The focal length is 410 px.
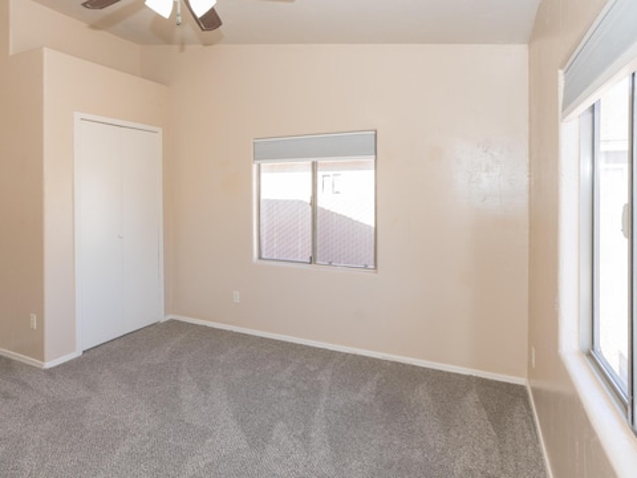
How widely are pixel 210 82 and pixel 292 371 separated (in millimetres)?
2940

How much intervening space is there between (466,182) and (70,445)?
3.15 metres

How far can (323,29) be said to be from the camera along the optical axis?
10.7 feet

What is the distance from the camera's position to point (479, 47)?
124 inches

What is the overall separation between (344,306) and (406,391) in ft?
3.15

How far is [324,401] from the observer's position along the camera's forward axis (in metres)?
2.79

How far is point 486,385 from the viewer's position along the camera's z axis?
3137mm

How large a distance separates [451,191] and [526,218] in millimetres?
546

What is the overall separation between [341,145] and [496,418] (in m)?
2.35

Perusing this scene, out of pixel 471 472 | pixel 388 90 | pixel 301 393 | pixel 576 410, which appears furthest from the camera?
pixel 388 90

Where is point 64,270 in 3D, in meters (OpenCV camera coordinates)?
(-2.15, 0.26, 3.30)

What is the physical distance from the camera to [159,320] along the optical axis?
14.3ft

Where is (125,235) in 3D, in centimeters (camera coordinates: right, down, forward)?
(-190, -3, 390)

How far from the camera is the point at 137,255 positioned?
4054mm

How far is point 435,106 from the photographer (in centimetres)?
331

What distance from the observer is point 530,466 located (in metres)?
2.20

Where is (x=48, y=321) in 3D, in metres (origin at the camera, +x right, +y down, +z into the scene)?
(-2.21, 0.68, 3.18)

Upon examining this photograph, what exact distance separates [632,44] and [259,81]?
328 cm

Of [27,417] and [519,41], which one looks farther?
[519,41]

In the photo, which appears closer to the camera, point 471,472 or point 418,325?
point 471,472

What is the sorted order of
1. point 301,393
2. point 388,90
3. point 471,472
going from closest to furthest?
point 471,472 < point 301,393 < point 388,90

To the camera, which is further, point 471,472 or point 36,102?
point 36,102

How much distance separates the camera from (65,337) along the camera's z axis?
331 cm
